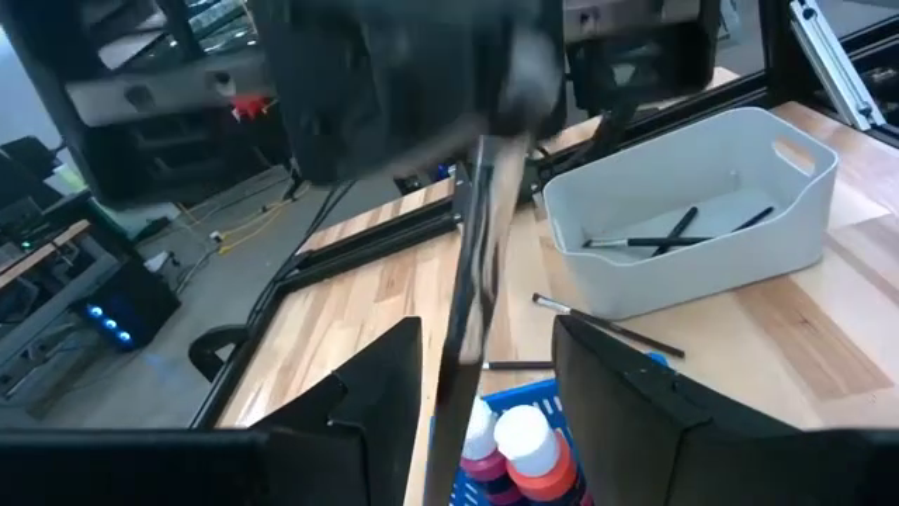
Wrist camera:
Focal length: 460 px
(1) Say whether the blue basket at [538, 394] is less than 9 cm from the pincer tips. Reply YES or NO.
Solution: NO.
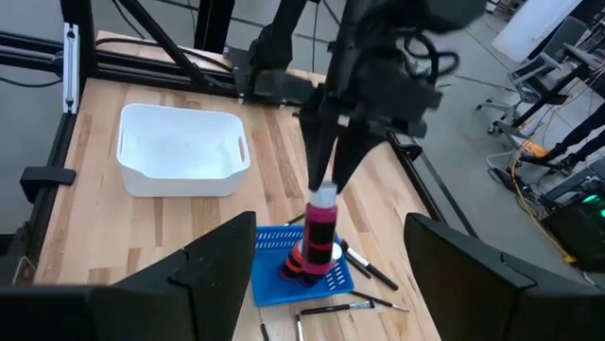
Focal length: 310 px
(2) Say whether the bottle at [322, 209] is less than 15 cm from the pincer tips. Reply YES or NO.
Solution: NO.
